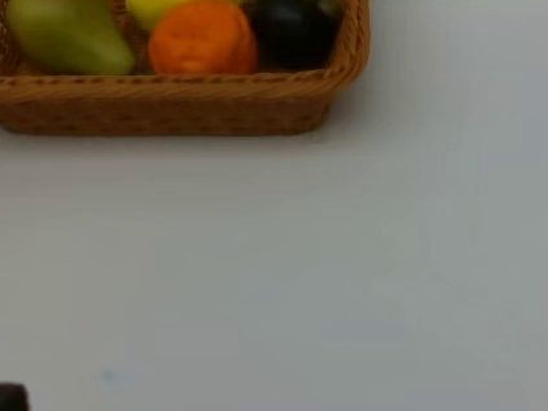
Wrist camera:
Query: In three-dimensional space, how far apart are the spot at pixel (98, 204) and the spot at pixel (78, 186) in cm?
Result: 2.4
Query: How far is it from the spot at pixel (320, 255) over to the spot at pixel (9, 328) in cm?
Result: 18.2
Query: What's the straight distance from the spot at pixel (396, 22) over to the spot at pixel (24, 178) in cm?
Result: 31.2
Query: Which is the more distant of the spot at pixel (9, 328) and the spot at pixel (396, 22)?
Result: spot at pixel (396, 22)
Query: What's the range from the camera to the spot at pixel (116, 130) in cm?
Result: 55.2
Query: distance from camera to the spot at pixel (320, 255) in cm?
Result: 47.1
